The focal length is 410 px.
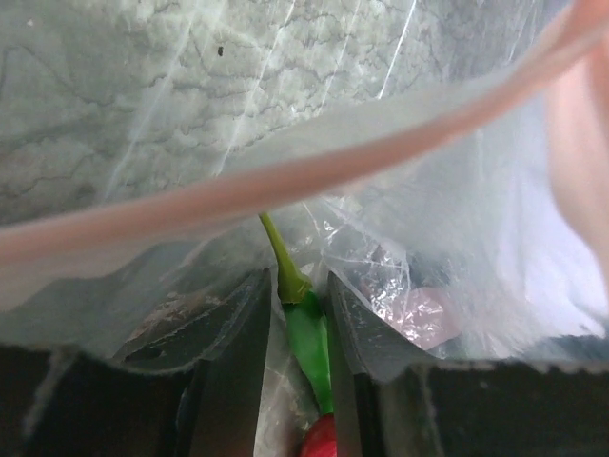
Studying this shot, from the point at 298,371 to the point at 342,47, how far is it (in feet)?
0.458

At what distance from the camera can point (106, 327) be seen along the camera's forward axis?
10.6cm

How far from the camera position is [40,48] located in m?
0.081

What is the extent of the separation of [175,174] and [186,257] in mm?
25

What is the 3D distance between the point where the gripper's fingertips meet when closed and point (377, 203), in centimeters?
7.2

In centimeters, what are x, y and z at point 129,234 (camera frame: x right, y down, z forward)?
(-4.4, 0.2, 10.5)

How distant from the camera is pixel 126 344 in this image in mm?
112

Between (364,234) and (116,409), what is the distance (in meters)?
0.165

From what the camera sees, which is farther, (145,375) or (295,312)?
(295,312)

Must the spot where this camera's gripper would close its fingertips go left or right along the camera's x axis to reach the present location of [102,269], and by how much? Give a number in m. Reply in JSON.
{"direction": "left", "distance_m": 0.047}

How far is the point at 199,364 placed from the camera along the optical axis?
0.222 feet

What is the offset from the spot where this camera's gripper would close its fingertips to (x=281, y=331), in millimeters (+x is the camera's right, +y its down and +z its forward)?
(-8, 24, 21)

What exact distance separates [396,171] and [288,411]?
12.8cm

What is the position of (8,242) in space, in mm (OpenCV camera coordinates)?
(-60, 3, 83)

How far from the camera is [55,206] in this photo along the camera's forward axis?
0.090 meters

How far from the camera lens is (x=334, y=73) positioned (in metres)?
0.164

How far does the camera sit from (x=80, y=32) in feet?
0.283

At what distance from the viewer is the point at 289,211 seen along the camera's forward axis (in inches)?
6.19

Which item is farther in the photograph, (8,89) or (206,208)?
(206,208)

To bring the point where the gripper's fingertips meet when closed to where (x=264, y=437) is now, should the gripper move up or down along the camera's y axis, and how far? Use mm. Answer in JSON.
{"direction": "down", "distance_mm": 72}

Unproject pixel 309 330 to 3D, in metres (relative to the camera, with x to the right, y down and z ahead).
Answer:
(0.002, 0.041, 0.164)

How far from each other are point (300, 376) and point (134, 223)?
0.113m

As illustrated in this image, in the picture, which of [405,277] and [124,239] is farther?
[405,277]

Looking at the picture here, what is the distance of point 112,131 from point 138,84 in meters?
0.013

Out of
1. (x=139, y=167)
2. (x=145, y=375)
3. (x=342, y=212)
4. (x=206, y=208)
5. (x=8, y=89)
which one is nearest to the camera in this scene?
(x=145, y=375)

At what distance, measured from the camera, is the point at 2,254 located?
0.083 metres

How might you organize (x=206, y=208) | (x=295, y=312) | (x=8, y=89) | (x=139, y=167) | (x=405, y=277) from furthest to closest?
(x=405, y=277) → (x=295, y=312) → (x=206, y=208) → (x=139, y=167) → (x=8, y=89)
